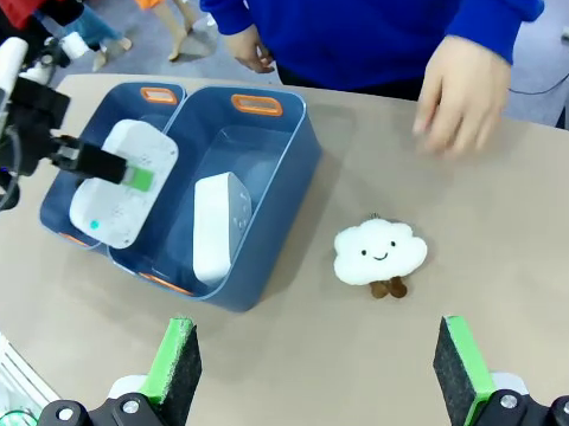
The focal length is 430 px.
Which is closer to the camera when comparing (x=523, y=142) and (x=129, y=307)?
(x=523, y=142)

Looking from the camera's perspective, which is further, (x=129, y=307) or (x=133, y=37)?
(x=133, y=37)

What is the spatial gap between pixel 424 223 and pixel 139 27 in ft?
9.811

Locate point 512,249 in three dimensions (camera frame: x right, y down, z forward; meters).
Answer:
(0.253, 0.040, 0.433)

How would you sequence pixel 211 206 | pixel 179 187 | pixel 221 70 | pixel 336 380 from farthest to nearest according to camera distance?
pixel 221 70, pixel 179 187, pixel 211 206, pixel 336 380

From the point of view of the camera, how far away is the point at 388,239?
17.64 inches

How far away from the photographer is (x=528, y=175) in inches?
18.09

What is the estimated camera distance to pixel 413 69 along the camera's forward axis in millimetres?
657

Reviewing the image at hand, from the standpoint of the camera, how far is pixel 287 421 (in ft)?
1.456

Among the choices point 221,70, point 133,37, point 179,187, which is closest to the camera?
point 179,187

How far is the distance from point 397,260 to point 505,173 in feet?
0.592

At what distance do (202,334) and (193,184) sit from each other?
8.83 inches

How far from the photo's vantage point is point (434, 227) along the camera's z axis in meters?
0.479

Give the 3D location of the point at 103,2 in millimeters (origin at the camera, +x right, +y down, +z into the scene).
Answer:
(-1656, -1901, 3363)

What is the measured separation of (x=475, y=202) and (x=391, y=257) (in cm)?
13.1

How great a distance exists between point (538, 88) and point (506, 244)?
1.349m

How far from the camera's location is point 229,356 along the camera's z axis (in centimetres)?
50.5

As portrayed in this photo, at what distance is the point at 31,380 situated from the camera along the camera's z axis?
81.1 centimetres

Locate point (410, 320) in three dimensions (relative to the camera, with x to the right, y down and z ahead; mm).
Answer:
(136, 117, 445)

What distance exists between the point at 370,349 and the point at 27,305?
0.615 metres

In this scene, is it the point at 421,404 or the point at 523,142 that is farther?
the point at 523,142

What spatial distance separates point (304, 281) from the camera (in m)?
0.511

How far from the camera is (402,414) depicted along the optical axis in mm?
403
